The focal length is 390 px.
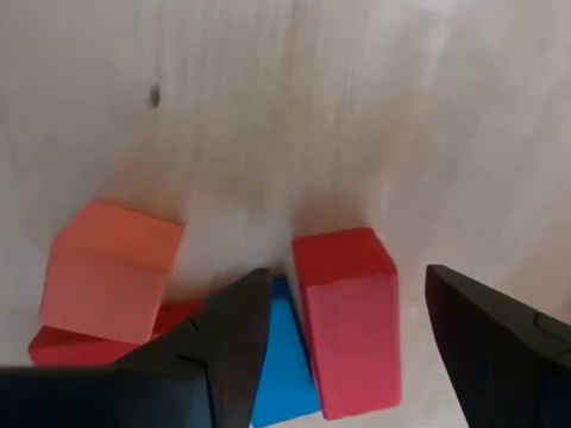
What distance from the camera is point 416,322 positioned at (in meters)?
0.157

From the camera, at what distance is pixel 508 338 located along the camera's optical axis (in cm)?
6.7

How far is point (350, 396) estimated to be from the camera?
13.2 centimetres

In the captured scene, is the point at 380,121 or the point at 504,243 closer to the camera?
the point at 380,121

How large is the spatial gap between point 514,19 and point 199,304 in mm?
139

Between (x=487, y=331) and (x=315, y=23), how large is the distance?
0.091 m

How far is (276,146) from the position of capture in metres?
0.124

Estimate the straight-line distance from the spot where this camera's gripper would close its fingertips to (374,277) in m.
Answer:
0.011

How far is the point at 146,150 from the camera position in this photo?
0.398 ft

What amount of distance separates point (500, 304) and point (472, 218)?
0.225 feet

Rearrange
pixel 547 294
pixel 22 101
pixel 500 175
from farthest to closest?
pixel 547 294
pixel 500 175
pixel 22 101

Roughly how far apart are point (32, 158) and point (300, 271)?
88mm

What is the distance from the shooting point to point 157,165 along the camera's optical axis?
0.405ft

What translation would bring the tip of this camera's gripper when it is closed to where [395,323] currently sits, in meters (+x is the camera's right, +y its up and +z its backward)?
(0.018, -0.016, -0.013)

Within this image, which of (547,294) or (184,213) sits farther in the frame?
(547,294)

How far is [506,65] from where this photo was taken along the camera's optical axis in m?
0.119

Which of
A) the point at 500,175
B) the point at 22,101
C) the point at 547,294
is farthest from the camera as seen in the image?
the point at 547,294

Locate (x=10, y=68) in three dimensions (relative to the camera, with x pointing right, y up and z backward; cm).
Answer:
(-7.5, 4.0, -11.0)

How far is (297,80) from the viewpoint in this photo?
0.116m

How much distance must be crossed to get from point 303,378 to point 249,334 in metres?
0.066

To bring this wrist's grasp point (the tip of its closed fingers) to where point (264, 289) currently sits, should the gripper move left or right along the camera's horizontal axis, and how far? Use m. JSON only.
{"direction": "left", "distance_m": 0.022}

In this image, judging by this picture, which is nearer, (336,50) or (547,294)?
(336,50)

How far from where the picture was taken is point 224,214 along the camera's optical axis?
132 millimetres

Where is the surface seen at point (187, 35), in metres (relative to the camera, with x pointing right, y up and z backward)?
(-0.027, 0.050, -0.109)

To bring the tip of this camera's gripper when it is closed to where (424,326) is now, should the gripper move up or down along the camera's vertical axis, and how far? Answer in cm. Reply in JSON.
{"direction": "down", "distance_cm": 2.8}

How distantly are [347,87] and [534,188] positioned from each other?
80mm

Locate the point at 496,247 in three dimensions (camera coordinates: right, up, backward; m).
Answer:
(0.082, -0.013, -0.146)
